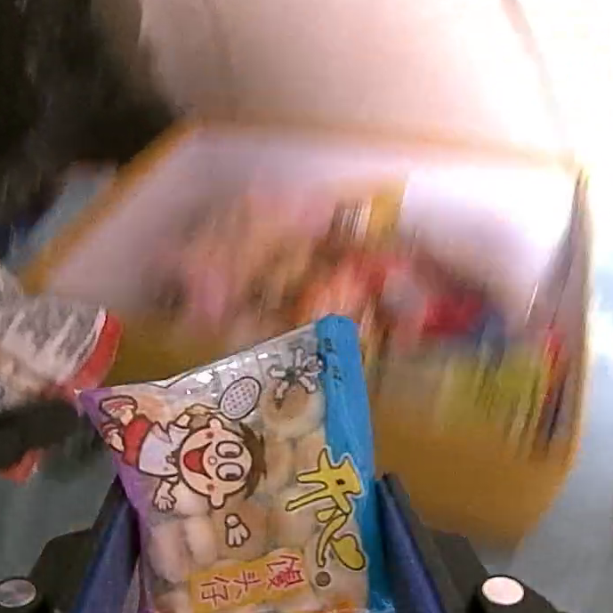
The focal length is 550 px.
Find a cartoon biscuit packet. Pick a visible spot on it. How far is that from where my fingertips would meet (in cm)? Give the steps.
Where the fingertips would meet: at (264, 500), depth ≈ 12.9 cm
Cartoon biscuit packet: at (246, 456), depth ≈ 11.4 cm
Ahead = object depth - fingertip depth = 11.4 - 12.9 = -1.5 cm
Right of the fingertips ≈ -0.4 cm
Down from the fingertips ≈ -1.4 cm
Straight-line distance = sqrt(ahead^2 + right^2 + down^2) = sqrt((-1.5)^2 + (-0.4)^2 + (-1.4)^2) = 2.1 cm
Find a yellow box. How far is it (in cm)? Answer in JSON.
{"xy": [512, 211], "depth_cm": 36.1}
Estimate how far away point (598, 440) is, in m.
0.318
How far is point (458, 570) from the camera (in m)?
0.085
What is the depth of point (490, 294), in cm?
36.3
